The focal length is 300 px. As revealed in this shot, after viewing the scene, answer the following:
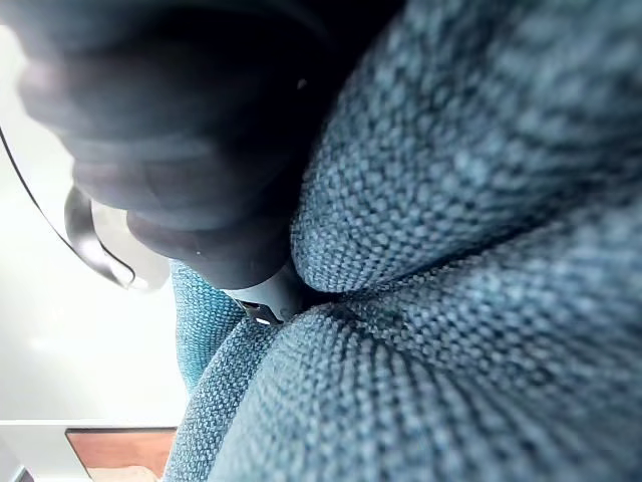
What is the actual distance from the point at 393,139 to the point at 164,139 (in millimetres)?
33

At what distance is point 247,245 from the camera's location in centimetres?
6.3

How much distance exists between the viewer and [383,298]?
0.061m

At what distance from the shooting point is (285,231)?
2.59 inches

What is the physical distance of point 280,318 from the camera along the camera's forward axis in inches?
3.44

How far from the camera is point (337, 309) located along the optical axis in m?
0.068

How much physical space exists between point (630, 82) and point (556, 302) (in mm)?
25

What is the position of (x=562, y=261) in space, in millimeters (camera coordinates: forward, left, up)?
(37, -31, -1)

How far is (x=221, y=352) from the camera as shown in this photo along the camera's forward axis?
3.48 inches

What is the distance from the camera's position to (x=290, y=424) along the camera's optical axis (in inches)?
2.01

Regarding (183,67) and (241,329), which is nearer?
(183,67)

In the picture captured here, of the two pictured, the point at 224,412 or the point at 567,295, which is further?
the point at 224,412

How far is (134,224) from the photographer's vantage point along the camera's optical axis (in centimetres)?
6.3

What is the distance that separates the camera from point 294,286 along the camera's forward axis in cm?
8.2

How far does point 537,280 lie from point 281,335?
0.172ft

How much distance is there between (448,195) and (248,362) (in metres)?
0.067

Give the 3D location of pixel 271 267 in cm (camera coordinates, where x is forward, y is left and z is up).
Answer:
(7.1, 1.0, -0.3)

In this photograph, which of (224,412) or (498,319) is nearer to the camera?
(498,319)

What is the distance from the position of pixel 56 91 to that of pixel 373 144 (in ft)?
0.147

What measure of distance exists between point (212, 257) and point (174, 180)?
0.061 feet

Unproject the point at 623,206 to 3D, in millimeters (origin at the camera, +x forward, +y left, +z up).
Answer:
(35, -36, 5)
